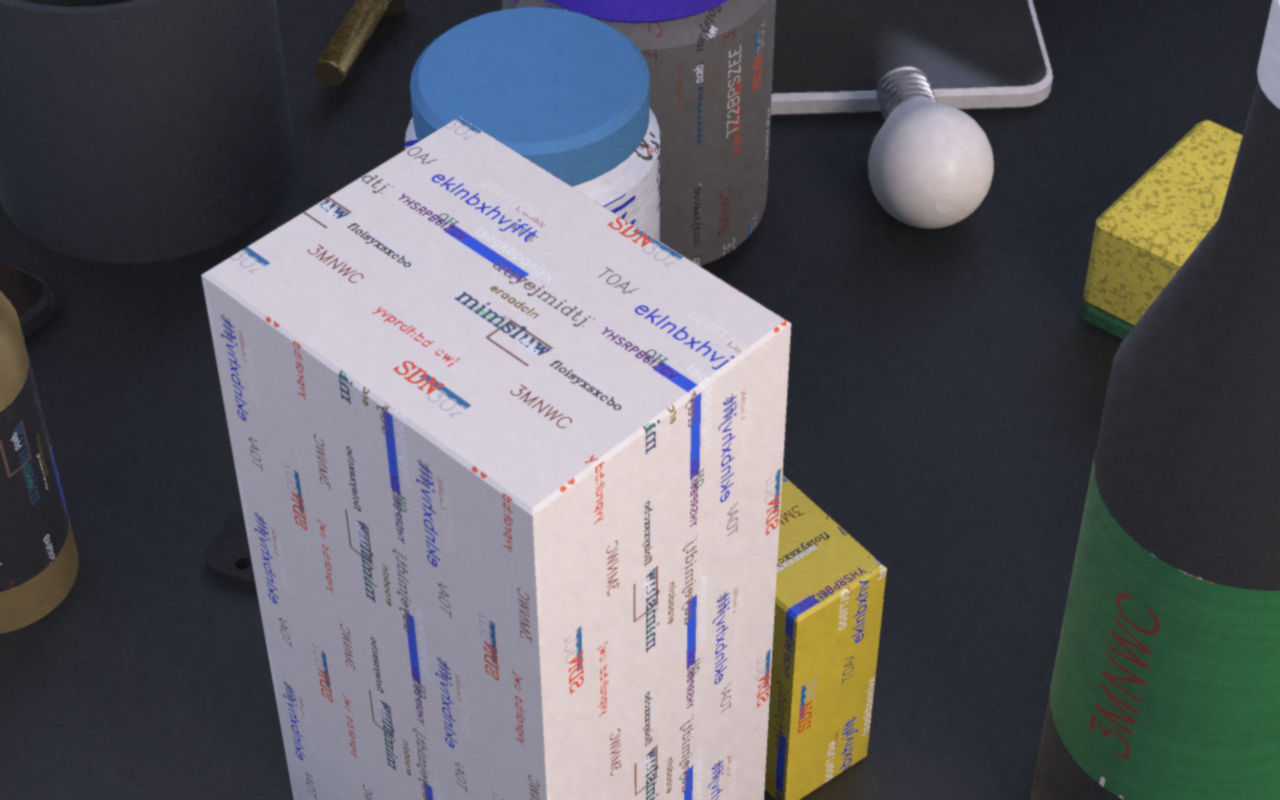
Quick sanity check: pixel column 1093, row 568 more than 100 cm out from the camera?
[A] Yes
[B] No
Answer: B
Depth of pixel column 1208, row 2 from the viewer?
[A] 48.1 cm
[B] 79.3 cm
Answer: B
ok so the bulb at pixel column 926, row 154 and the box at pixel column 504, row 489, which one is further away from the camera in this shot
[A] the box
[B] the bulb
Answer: B
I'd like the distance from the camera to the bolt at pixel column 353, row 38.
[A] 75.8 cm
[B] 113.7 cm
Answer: A
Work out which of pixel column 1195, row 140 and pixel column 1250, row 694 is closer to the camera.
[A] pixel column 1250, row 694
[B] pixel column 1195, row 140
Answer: A
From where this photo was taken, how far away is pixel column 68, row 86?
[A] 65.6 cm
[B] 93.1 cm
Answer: A
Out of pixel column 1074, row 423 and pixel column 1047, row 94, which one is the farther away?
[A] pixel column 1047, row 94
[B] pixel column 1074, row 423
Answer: A
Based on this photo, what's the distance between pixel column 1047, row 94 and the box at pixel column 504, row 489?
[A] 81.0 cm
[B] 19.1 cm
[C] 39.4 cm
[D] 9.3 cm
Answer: C
